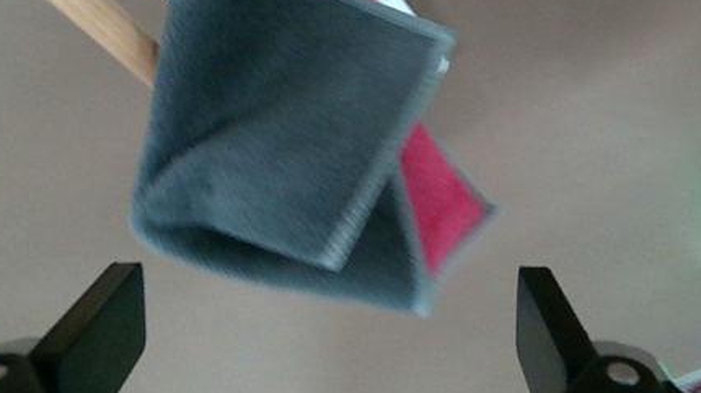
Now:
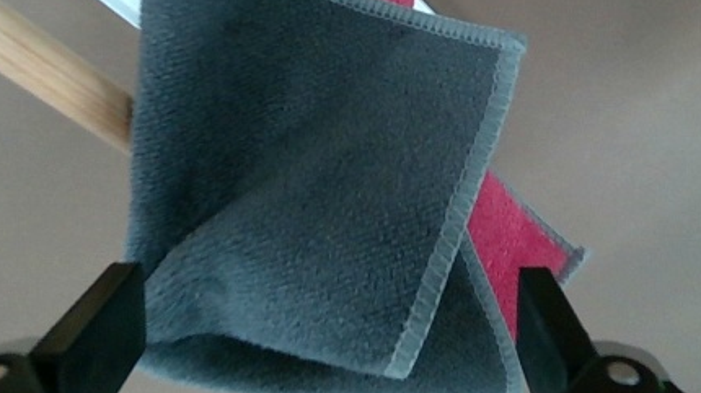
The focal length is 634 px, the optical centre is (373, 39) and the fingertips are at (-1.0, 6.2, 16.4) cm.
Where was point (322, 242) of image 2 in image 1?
[286, 163]
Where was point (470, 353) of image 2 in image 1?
[390, 266]
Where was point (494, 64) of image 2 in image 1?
[429, 49]
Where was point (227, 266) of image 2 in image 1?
[216, 174]
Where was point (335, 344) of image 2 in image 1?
[289, 238]
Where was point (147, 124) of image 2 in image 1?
[169, 66]
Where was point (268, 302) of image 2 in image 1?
[242, 202]
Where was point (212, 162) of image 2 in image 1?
[211, 97]
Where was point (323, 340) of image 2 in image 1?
[280, 234]
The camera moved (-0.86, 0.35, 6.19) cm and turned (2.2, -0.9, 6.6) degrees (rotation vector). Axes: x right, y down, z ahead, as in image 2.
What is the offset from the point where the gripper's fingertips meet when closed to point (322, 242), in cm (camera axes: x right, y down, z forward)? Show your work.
In image 1: (286, 163)
Lens distortion: small
Without the rotation = (286, 163) rotated by (-2.2, 0.9, -6.6) degrees = (312, 197)
Disparity in y = 197 - 242 = -45 px
Pixels from centre = 197 - 39 = 158 px
Depth = (focal length * move down - pixels from centre * move ahead) / disparity = (634 * 0.35 - 158 * 6.19) / (-45) = (221.9 - 978.02) / (-45) = -756.12 / (-45) = 16.8 cm
Right of the camera = (x - centre x) * depth / focal length = (322 - 373) * 16.8 / 634 = -1.4 cm
Down from the camera = (y - centre y) * depth / focal length = (242 - 39) * 16.8 / 634 = 5.4 cm
From the fingertips = (right, down, depth) - fingertips = (-1.4, 5.4, 16.8) - (-1.0, 6.2, 16.4) = (-0.4, -0.8, 0.4) cm
Is that point where the fingertips would close? yes
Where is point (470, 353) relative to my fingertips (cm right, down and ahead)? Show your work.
In image 1: (390, 266)
Lens distortion: small
Without the rotation = (390, 266) rotated by (-2.2, 0.9, -6.6) degrees = (428, 290)
Disparity in y = 290 - 353 = -63 px
Pixels from centre = 290 - 39 = 251 px
Depth = (focal length * move down - pixels from centre * move ahead) / disparity = (634 * 0.35 - 251 * 6.19) / (-63) = (221.9 - 1553.69) / (-63) = -1331.79 / (-63) = 21.1 cm
Right of the camera = (x - centre x) * depth / focal length = (470 - 373) * 21.1 / 634 = 3.2 cm
Down from the camera = (y - centre y) * depth / focal length = (353 - 39) * 21.1 / 634 = 10.5 cm
From the fingertips = (right, down, depth) - fingertips = (3.2, 10.5, 21.1) - (-1.0, 6.2, 16.4) = (4.2, 4.3, 4.7) cm
Is that point where the fingertips would close? no
